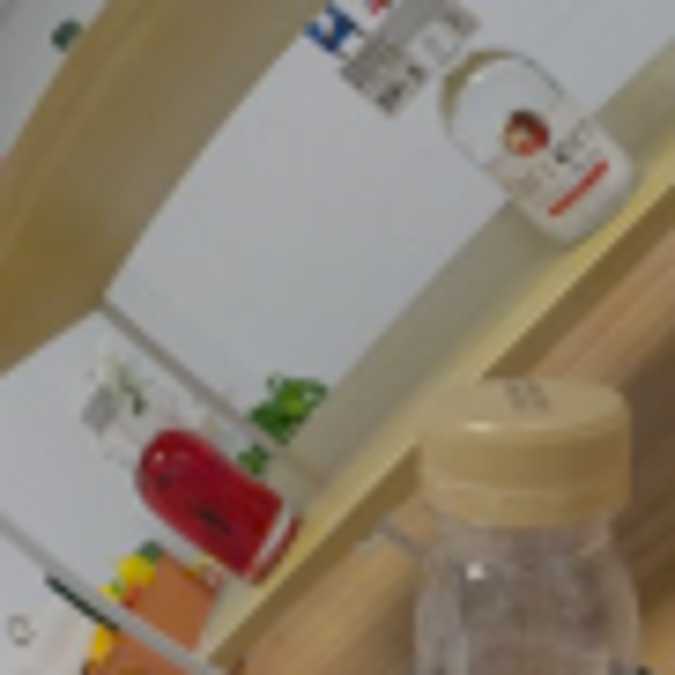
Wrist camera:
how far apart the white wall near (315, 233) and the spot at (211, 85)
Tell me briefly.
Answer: ~178.3 cm
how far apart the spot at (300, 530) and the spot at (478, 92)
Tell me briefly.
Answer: ~17.6 cm
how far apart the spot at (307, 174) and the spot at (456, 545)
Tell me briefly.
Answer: ~199.7 cm
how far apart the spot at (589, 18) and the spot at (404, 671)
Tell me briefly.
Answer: ~193.5 cm
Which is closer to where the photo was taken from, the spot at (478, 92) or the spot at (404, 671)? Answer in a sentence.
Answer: It looks like the spot at (478, 92) is nearer.
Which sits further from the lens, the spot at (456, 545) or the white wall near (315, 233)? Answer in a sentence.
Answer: The white wall near (315, 233) is further.
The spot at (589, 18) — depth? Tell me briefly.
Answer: 173.0 cm, roughly.
